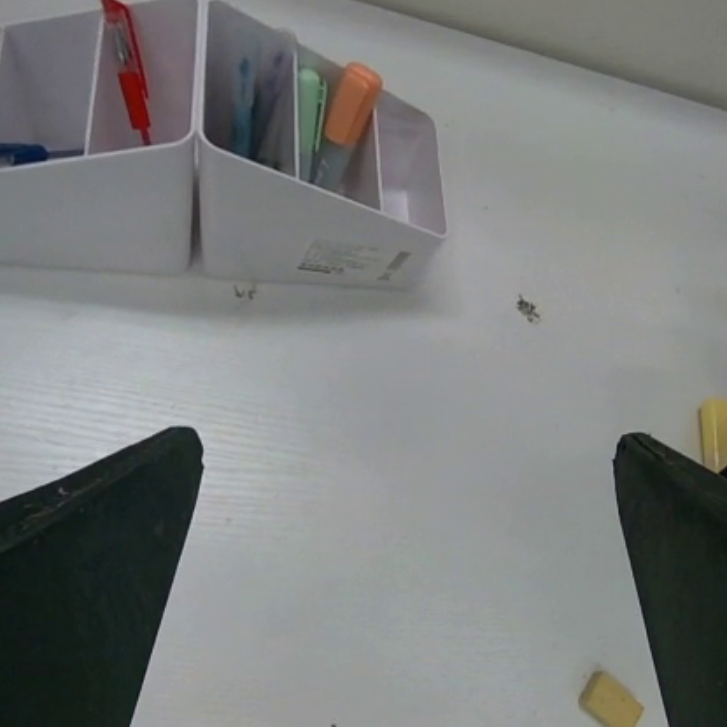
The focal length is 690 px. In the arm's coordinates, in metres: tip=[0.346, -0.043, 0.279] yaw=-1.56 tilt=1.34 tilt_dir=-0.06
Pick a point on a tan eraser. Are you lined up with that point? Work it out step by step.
Tan eraser: at (605, 699)
Spot straight below the gripper: (268, 592)
Gap right in the picture ≈ 0.197 m
Gap up in the picture ≈ -0.053 m
Picture right, in the arm's axes = (cos(yaw), sin(yaw)) = (cos(-1.56), sin(-1.56)) = (0.011, -1.000)
Picture up, in the arm's axes = (-sin(yaw), cos(yaw)) = (1.000, 0.011)
Move = gap right × picture right + gap up × picture up = 0.197 × (0.011, -1.000) + (-0.053) × (1.000, 0.011) = (-0.051, -0.198) m
New position = tip + move = (0.346, -0.043) + (-0.051, -0.198) = (0.295, -0.241) m
Length of the move = √((-0.051)² + (-0.198)²) = 0.204 m
Lined up (within 0.02 m)? 0.204 ≥ 0.02, so no
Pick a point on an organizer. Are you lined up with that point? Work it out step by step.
Organizer: at (37, 81)
Spot straight below the gripper: (268, 592)
Gap right in the picture ≈ -0.161 m
Gap up in the picture ≈ 0.251 m
Picture right, in the arm's axes = (cos(yaw), sin(yaw)) = (cos(-1.56), sin(-1.56)) = (0.011, -1.000)
Picture up, in the arm's axes = (-sin(yaw), cos(yaw)) = (1.000, 0.011)
Move = gap right × picture right + gap up × picture up = -0.161 × (0.011, -1.000) + 0.251 × (1.000, 0.011) = (0.249, 0.164) m
New position = tip + move = (0.346, -0.043) + (0.249, 0.164) = (0.595, 0.121) m
Length of the move = √(0.249² + 0.164²) = 0.298 m
Lined up (within 0.02 m)? 0.298 ≥ 0.02, so no
